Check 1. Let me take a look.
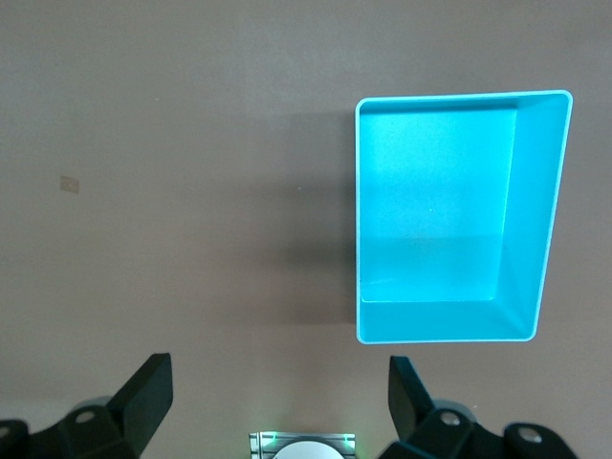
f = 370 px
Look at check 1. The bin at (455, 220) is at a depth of 55.4 cm.
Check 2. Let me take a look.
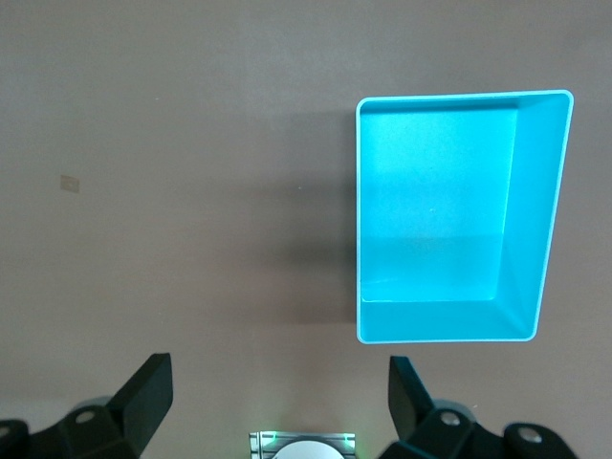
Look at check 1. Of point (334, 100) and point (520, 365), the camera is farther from point (520, 365).
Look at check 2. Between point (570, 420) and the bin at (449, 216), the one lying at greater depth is point (570, 420).
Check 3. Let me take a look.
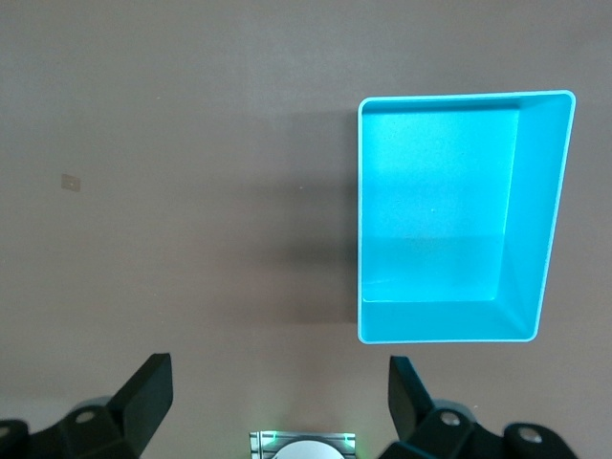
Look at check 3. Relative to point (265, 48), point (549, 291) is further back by 8.3 cm.
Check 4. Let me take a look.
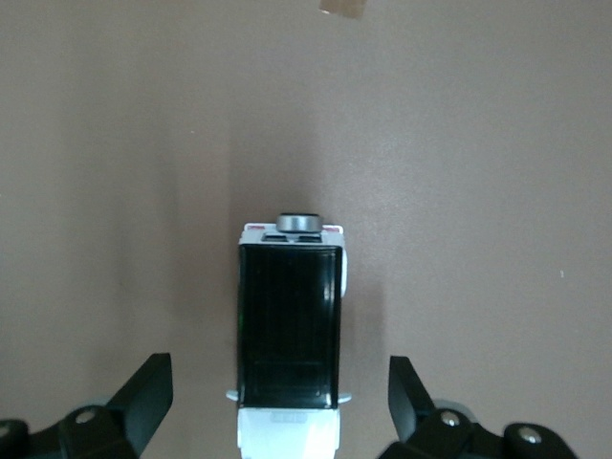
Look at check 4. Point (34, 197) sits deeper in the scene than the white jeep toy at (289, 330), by 3.9 cm.
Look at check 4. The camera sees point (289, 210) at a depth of 20.1 cm.
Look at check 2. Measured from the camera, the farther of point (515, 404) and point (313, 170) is point (515, 404).
